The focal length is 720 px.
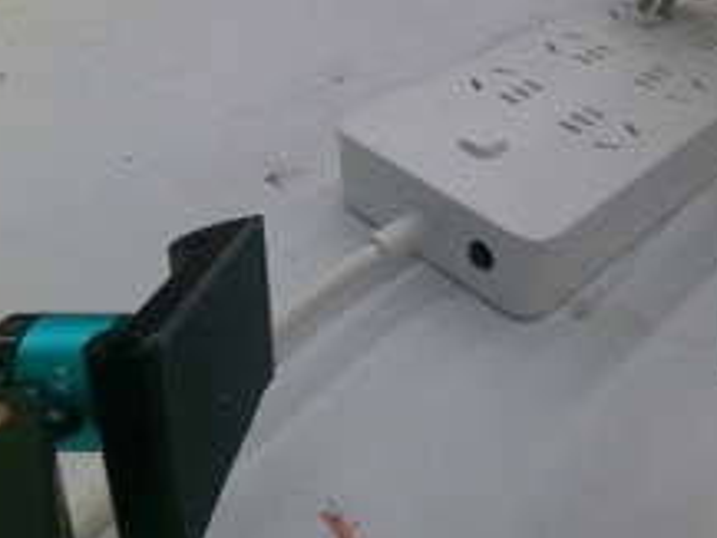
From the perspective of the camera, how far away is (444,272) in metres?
0.214

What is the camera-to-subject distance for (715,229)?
225 millimetres

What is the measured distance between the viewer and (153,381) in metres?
0.077

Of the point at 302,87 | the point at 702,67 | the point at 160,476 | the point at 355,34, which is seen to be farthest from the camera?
the point at 355,34

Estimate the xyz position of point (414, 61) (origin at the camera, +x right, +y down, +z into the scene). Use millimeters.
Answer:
(26, -95, 324)

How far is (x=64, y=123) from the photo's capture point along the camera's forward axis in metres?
0.298

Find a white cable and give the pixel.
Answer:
(375, 259)

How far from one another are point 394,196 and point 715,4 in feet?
0.585

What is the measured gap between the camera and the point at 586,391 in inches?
7.14

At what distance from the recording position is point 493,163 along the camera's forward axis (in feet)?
0.684

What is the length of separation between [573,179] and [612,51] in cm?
8.8

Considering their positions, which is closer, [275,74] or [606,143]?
[606,143]

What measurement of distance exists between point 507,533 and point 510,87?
14.9 centimetres

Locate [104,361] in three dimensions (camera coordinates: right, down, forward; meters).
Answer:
(-0.026, 0.009, 0.077)

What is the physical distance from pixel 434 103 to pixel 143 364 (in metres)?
0.178

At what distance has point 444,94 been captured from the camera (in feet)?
0.786

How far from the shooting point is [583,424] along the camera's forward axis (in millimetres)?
174

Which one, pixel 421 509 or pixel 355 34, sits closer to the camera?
pixel 421 509

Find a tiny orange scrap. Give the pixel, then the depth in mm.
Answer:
(338, 526), 160 mm
